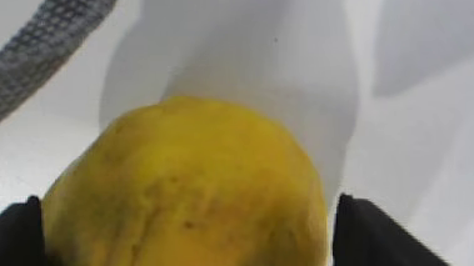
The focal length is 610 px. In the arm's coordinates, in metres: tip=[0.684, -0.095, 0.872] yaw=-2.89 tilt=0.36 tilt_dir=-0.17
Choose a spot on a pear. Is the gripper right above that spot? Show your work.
Pear: pixel (188, 262)
Going straight down, the gripper lands at: (184, 241)
Gap right in the picture ≈ 0.005 m
Gap up in the picture ≈ 0.004 m
Picture right, in the arm's axes = (cos(yaw), sin(yaw)) = (cos(-2.89), sin(-2.89)) = (-0.969, -0.249)
Picture up, in the arm's axes = (-sin(yaw), cos(yaw)) = (0.249, -0.969)
Move = gap right × picture right + gap up × picture up = 0.005 × (-0.969, -0.249) + 0.004 × (0.249, -0.969) = (-0.004, -0.005) m
Goal = tip + move = (0.684, -0.095) + (-0.004, -0.005) = (0.680, -0.100) m
Distance to move = √((-0.004)² + (-0.005)²) = 0.006 m
Lined up (within 0.02 m)? 0.006 < 0.02, so yes
